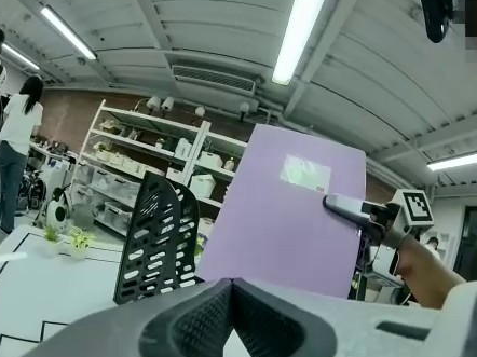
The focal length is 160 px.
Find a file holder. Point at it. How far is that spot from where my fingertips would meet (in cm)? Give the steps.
Where the fingertips would meet: at (239, 274), depth: about 11.0 cm
File holder: at (155, 237), depth: about 29.0 cm
Forward = object depth - fingertip depth = 29.0 - 11.0 = 18.0 cm
Right of the fingertips: about -14.6 cm
Down from the fingertips: about 2.0 cm
Straight-line distance = sqrt(forward^2 + right^2 + down^2) = sqrt(18.0^2 + (-14.6)^2 + 2.0^2) = 23.3 cm
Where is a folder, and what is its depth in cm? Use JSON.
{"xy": [286, 210], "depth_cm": 26.6}
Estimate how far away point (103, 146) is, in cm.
220.8
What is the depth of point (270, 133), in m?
0.317
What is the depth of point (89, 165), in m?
2.144
